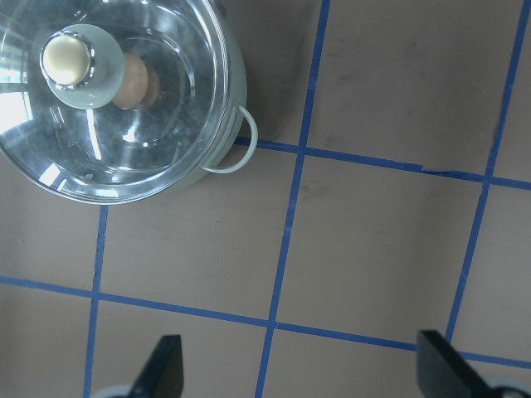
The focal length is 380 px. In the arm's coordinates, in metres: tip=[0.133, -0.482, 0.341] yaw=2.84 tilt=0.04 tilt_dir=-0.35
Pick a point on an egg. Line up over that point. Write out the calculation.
Egg: at (133, 82)
Going straight down, the gripper lands at: (289, 219)
Offset right in the image ≈ -0.158 m
Offset up in the image ≈ 0.159 m
Image right, in the arm's axes = (cos(yaw), sin(yaw)) = (cos(2.84), sin(2.84)) = (-0.955, 0.297)
Image up, in the arm's axes = (-sin(yaw), cos(yaw)) = (-0.297, -0.955)
Move = offset right × image right + offset up × image up = -0.158 × (-0.955, 0.297) + 0.159 × (-0.297, -0.955) = (0.104, -0.199) m
New position = tip + move = (0.133, -0.482) + (0.104, -0.199) = (0.237, -0.681) m
Distance to move = √(0.104² + (-0.199)²) = 0.225 m
Lined up before moving (within 0.02 m)? 0.225 ≥ 0.02, so no
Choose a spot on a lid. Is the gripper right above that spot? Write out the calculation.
Lid: at (166, 125)
Going straight down, the gripper lands at: (289, 219)
Offset right in the image ≈ -0.133 m
Offset up in the image ≈ 0.117 m
Image right, in the arm's axes = (cos(yaw), sin(yaw)) = (cos(2.84), sin(2.84)) = (-0.955, 0.297)
Image up, in the arm's axes = (-sin(yaw), cos(yaw)) = (-0.297, -0.955)
Move = offset right × image right + offset up × image up = -0.133 × (-0.955, 0.297) + 0.117 × (-0.297, -0.955) = (0.092, -0.151) m
New position = tip + move = (0.133, -0.482) + (0.092, -0.151) = (0.225, -0.633) m
Distance to move = √(0.092² + (-0.151)²) = 0.177 m
Lined up (within 0.02 m)? 0.177 ≥ 0.02, so no
